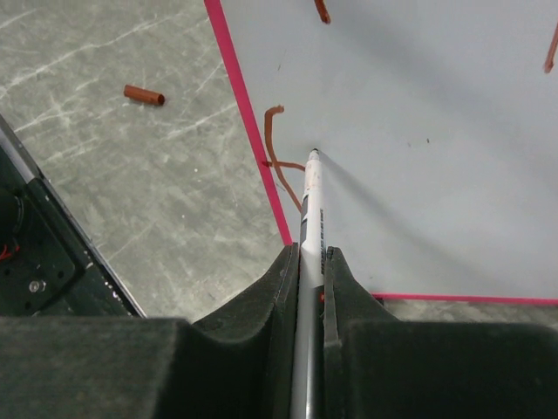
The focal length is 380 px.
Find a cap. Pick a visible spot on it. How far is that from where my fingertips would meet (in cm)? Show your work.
Where the fingertips would meet: at (313, 255), depth ≈ 14.9 cm
Cap: at (142, 95), depth ≈ 36.9 cm
Ahead = object depth − fingertip depth = 36.9 − 14.9 = 22.0 cm
Right of the fingertips ≈ -17.7 cm
Down from the fingertips ≈ -12.9 cm
Total distance = √(ahead² + right² + down²) = √(22.0² + (-17.7)² + (-12.9)²) = 31.0 cm
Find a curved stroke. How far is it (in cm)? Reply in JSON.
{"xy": [268, 132], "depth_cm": 17.7}
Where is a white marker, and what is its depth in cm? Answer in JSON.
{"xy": [309, 205], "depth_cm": 15.5}
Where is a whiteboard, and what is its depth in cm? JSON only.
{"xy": [475, 175], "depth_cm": 18.5}
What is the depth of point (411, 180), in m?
0.19
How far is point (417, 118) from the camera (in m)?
0.16
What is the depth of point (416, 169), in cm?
18.7
